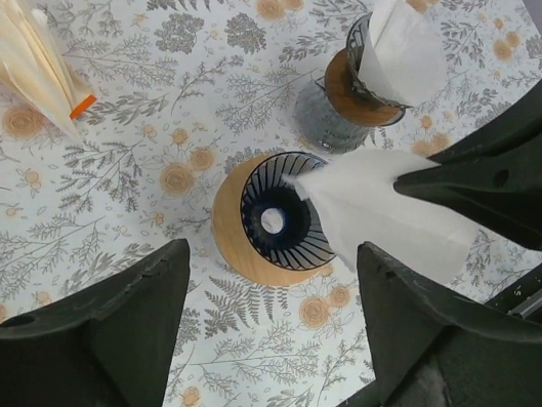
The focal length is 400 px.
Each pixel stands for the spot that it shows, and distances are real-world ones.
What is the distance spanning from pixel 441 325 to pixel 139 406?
0.07 m

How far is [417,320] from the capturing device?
0.09 meters

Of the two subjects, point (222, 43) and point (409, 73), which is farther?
point (222, 43)

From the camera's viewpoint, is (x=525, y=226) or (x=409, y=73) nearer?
(x=525, y=226)

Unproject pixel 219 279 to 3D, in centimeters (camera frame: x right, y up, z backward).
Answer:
(-6.1, -9.1, -48.2)

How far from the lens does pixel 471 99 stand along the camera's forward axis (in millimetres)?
650

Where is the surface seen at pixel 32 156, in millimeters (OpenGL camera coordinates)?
(-268, 53, -448)

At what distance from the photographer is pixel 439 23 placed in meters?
0.66

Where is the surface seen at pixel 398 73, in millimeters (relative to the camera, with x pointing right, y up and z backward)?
(124, 127, -386)

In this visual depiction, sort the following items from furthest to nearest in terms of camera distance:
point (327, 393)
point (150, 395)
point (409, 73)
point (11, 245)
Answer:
point (327, 393), point (11, 245), point (409, 73), point (150, 395)

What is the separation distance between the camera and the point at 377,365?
0.12m

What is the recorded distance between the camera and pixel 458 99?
0.64m

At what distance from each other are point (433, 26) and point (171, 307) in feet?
2.28

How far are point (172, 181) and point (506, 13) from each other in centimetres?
67.9

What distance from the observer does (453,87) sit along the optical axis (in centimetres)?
64.5

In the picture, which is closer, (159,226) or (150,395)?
(150,395)

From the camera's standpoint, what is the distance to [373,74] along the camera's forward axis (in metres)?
0.38

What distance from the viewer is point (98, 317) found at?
0.250 ft

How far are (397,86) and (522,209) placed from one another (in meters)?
0.23

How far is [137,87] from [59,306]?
46.0cm

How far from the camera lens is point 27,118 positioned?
45.3cm

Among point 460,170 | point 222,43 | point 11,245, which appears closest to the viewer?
point 460,170

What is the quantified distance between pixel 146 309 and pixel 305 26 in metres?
0.57
